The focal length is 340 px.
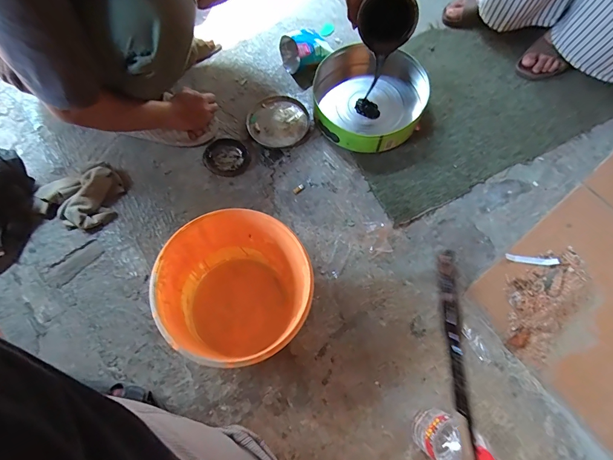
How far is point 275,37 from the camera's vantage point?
90.9cm

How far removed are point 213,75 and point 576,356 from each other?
3.333 ft

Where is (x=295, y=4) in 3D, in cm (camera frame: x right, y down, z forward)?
(-3.3, -71.2, 106.9)

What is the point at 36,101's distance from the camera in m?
0.747

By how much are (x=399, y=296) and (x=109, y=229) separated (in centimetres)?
59.0

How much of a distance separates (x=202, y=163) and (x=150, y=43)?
325 mm

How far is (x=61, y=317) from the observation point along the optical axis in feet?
2.044

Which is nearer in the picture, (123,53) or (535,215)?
(123,53)

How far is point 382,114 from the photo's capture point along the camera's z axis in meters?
0.817

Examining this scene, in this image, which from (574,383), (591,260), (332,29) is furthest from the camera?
(332,29)

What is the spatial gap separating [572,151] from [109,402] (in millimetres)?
960

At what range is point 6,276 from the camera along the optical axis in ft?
2.106

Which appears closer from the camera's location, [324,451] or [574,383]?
[324,451]

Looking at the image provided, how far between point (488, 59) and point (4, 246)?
115.5cm

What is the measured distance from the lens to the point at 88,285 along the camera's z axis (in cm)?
64.2

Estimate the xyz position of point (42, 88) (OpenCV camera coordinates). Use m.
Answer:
(-0.349, -0.188, 0.447)

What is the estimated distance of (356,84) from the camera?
818 millimetres

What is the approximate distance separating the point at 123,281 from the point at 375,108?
0.673m

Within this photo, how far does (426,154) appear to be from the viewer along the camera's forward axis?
77.8 centimetres

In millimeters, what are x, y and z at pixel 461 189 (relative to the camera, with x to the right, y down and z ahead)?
(344, -91, 750)

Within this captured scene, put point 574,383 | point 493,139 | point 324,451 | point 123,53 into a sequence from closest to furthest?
point 123,53 → point 324,451 → point 574,383 → point 493,139

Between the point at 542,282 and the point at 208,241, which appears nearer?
the point at 208,241

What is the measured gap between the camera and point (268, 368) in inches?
24.18
